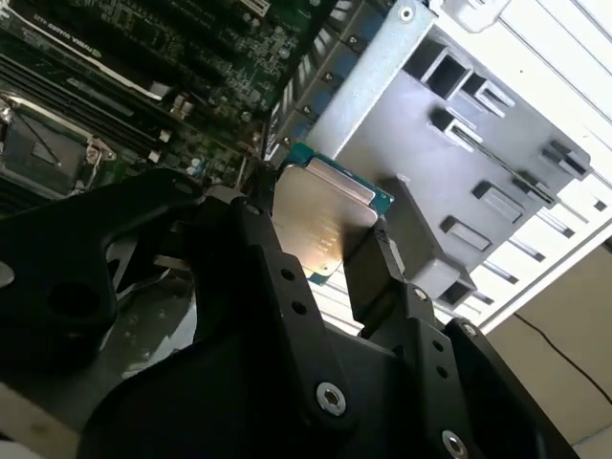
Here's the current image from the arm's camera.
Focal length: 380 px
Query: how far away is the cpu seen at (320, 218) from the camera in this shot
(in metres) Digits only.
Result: 0.149
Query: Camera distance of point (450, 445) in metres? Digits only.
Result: 0.066
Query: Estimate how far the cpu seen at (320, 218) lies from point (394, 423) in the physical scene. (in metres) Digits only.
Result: 0.088
